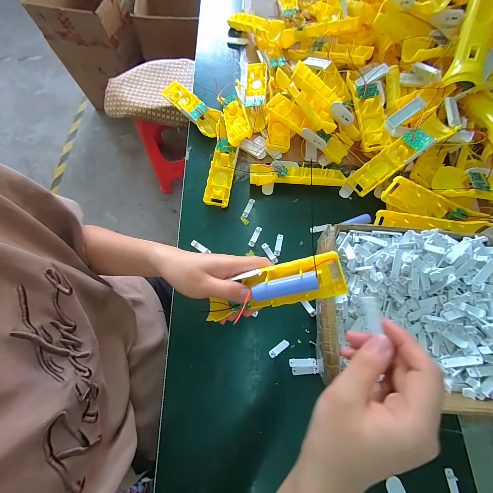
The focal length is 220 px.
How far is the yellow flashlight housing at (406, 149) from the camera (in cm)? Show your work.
Edge pixels: (341, 196), (443, 123)
Actual size ≈ 20.5 cm
Size in pixels = √((443 - 341)² + (196 - 123)²) = 125 px
Distance = focal length × actual size / size in pixels = 220 × 20.5 / 125 = 36.1 cm
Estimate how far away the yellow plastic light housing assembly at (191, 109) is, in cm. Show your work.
Edge pixels: (166, 86), (218, 135)
Actual size ≈ 14.1 cm
Size in pixels = √((218 - 166)² + (135 - 86)²) = 71 px
Distance = focal length × actual size / size in pixels = 220 × 14.1 / 71 = 43.7 cm
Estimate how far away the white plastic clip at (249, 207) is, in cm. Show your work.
Edge pixels: (253, 199), (244, 217)
Actual size ≈ 3.6 cm
Size in pixels = √((253 - 244)² + (217 - 199)²) = 20 px
Distance = focal length × actual size / size in pixels = 220 × 3.6 / 20 = 39.6 cm
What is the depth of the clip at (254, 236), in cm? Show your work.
Edge pixels: (259, 226), (250, 246)
Actual size ≈ 3.7 cm
Size in pixels = √((259 - 250)² + (246 - 226)²) = 22 px
Distance = focal length × actual size / size in pixels = 220 × 3.7 / 22 = 37.0 cm
